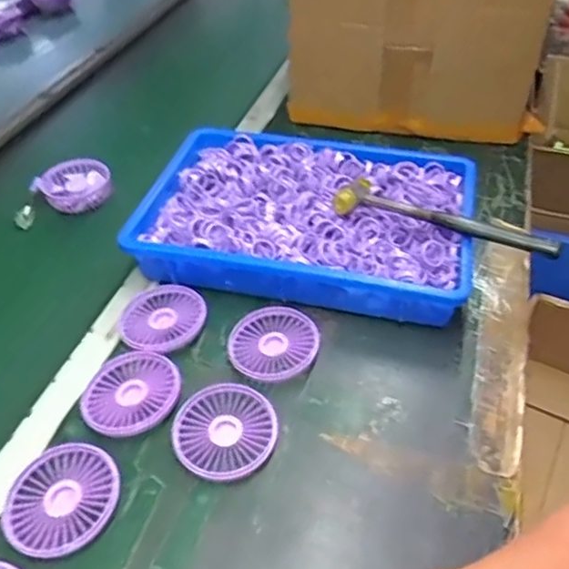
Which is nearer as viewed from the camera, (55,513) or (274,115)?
(55,513)

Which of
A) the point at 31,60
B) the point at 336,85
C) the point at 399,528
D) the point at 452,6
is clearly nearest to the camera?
the point at 399,528

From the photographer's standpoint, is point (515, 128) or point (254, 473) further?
point (515, 128)

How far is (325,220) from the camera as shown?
60.6 centimetres

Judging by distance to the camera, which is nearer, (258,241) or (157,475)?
(157,475)

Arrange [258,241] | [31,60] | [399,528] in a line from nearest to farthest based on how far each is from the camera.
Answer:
[399,528] → [258,241] → [31,60]

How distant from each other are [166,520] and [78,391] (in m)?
0.151

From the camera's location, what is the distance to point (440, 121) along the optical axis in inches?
32.78

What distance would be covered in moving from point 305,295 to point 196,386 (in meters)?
0.145

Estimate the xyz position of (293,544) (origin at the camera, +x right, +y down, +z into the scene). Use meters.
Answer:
(0.007, 0.200, 0.441)

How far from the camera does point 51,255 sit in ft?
2.839

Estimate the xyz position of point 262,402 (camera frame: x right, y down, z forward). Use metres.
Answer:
(-0.019, 0.107, 0.517)

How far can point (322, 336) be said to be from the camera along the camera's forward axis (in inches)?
22.80

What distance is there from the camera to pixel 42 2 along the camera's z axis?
1.260 metres

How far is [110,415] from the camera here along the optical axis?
50.8cm

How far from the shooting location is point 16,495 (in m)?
0.464

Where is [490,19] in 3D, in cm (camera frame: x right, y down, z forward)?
(25.5, -32.9, 69.2)

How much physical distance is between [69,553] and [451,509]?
0.296 metres

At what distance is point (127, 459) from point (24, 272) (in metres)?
0.463

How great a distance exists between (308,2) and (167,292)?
0.434 m

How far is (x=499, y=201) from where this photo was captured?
72.8cm

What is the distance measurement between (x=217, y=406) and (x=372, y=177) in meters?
0.335

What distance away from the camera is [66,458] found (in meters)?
0.486
